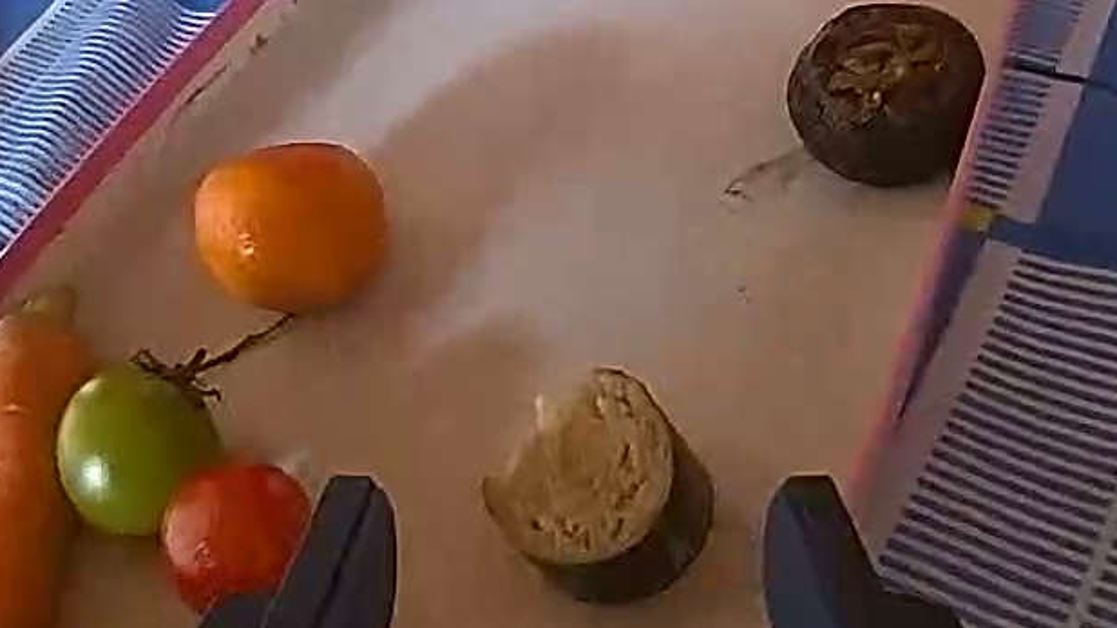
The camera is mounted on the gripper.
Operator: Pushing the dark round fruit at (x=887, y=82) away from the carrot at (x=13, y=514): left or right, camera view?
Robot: right
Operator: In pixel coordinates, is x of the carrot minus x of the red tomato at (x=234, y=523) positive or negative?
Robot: negative
